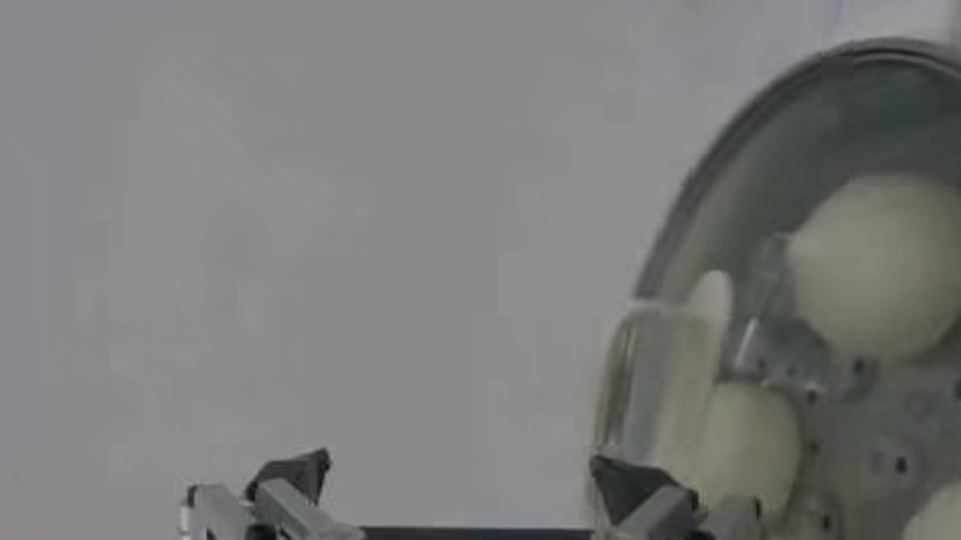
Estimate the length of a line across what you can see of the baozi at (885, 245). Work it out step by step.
Actual size ≈ 8.4 cm
Edges: (885, 174), (885, 358)
Size in pixels = 358 - 174 = 184 px
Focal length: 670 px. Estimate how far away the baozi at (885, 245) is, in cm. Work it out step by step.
Depth = focal length · actual size / size in pixels = 670 · 8.4 / 184 = 30.6 cm
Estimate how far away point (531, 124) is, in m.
0.575
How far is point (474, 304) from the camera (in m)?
0.581
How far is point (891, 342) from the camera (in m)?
0.287
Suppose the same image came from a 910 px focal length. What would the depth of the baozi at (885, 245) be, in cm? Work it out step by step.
Depth = focal length · actual size / size in pixels = 910 · 8.4 / 184 = 41.5 cm
